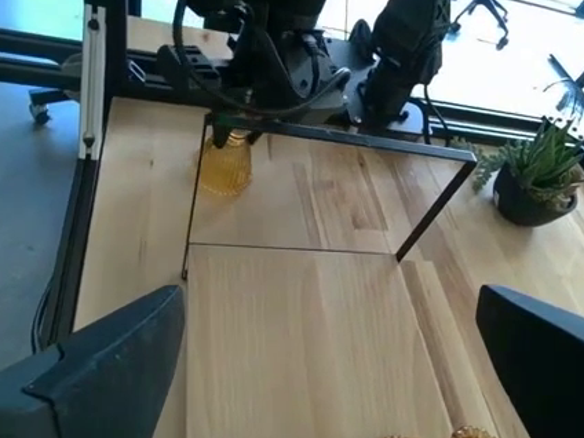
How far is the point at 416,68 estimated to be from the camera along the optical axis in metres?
0.567

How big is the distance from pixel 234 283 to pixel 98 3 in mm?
319

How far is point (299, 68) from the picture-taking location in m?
0.367

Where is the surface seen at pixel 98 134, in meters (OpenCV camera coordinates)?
(-0.204, -0.089, 0.472)

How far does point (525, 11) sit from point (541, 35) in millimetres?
357

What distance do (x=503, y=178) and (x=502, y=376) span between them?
1.752 feet

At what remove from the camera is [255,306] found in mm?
362

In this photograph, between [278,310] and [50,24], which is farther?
[50,24]

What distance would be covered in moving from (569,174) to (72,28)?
1.999m

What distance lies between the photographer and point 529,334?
86mm

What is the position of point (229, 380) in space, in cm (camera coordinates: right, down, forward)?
(-4.5, 11.6, 31.8)

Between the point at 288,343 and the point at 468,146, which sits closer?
the point at 288,343

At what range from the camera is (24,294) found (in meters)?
1.189

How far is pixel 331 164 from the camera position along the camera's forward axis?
0.567 m

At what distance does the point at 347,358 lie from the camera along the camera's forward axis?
1.163 feet

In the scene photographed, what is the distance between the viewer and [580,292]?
541 mm

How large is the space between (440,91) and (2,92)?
1.586 m

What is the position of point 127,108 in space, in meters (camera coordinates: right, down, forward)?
(-0.195, -0.131, 0.532)

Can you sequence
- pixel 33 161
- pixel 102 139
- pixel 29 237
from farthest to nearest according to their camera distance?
pixel 33 161
pixel 29 237
pixel 102 139

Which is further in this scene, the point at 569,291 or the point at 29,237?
the point at 29,237

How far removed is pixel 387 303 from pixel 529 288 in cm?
23.2

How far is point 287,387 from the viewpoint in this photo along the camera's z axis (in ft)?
1.069

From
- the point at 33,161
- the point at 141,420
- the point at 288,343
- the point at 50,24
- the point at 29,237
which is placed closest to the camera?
the point at 141,420
